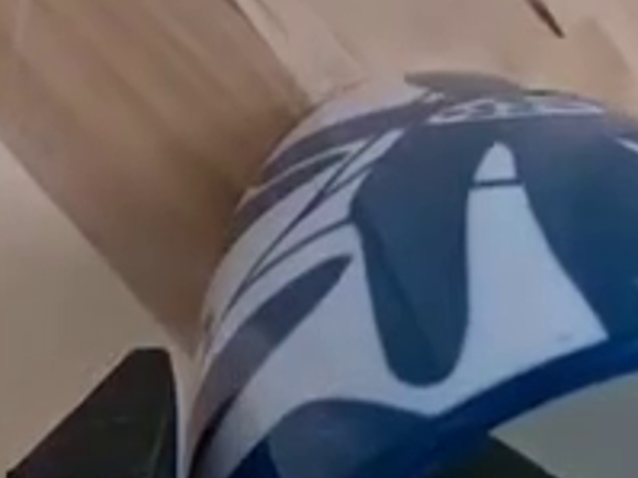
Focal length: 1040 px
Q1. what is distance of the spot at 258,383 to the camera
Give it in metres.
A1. About 0.092 metres.

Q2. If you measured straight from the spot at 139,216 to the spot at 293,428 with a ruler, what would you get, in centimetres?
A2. About 9.9 centimetres.

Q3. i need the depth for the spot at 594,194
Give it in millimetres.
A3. Somewhere near 92 millimetres.

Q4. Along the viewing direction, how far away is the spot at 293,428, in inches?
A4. It's roughly 3.2 inches from the lens.

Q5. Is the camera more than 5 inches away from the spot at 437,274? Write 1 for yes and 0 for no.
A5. 0

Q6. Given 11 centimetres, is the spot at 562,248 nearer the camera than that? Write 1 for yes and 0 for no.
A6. 1

